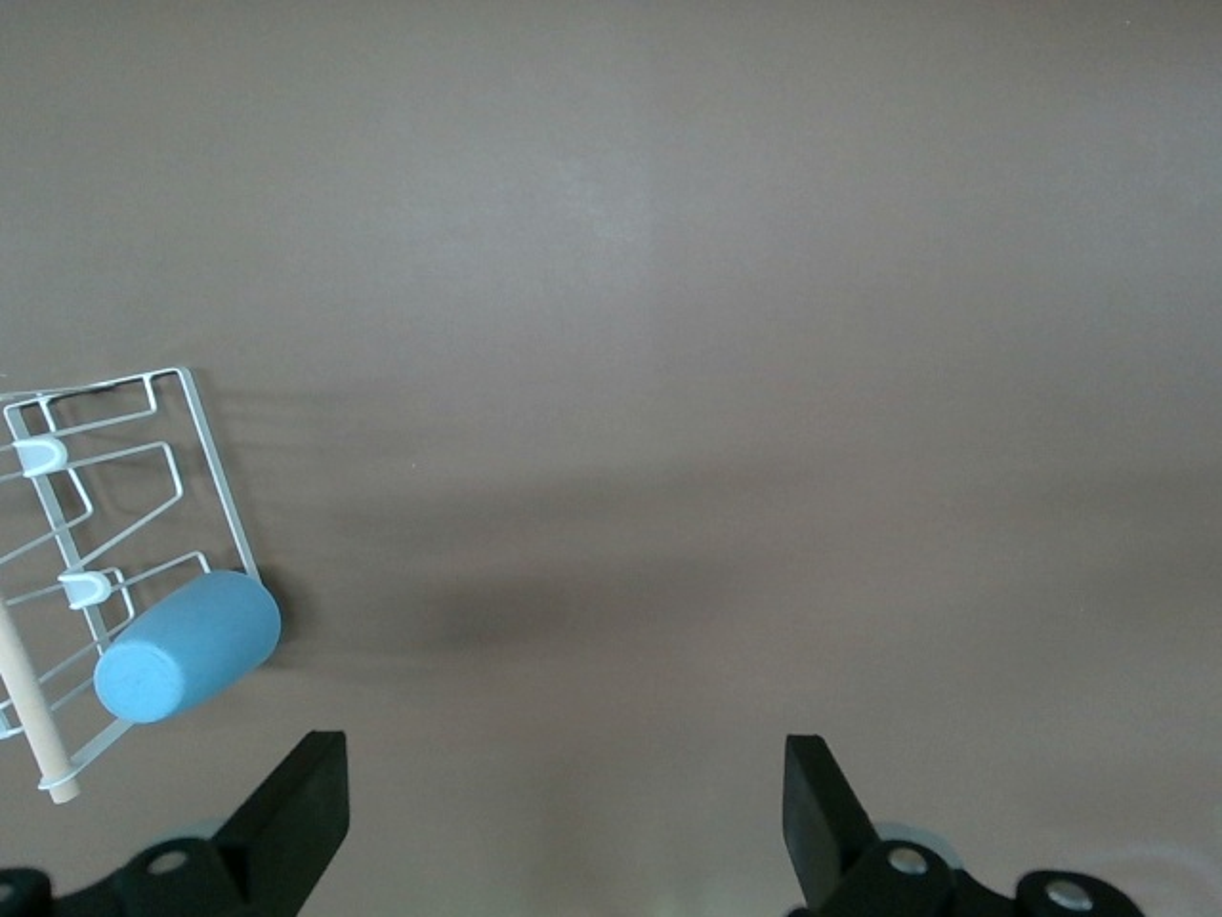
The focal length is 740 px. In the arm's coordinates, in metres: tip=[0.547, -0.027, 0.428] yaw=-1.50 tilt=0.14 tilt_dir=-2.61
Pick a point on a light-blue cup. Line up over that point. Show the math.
Light-blue cup: at (214, 629)
Where the gripper would land: (569, 431)
Error right in the picture ≈ -0.239 m
Error up in the picture ≈ -0.110 m
Picture right, in the arm's axes = (cos(yaw), sin(yaw)) = (cos(-1.50), sin(-1.50)) = (0.071, -0.997)
Picture up, in the arm's axes = (-sin(yaw), cos(yaw)) = (0.997, 0.071)
Move = error right × picture right + error up × picture up = -0.239 × (0.071, -0.997) + (-0.110) × (0.997, 0.071) = (-0.127, 0.230) m
Goal = tip + move = (0.547, -0.027) + (-0.127, 0.230) = (0.420, 0.203) m
Distance to move = √((-0.127)² + 0.230²) = 0.263 m
Lined up before the move (within 0.02 m)? 0.263 ≥ 0.02, so no
